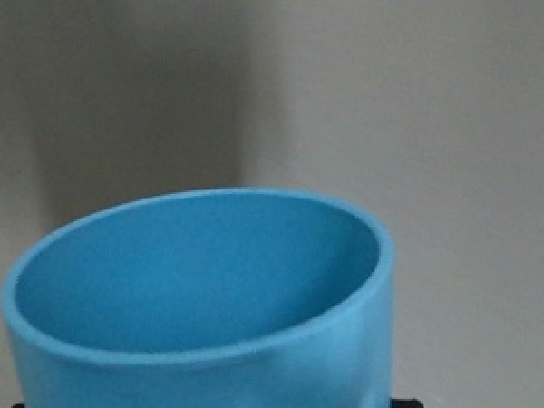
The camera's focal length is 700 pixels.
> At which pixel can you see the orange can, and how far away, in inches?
orange can not found
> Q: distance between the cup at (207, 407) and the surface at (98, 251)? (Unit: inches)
2.5 inches
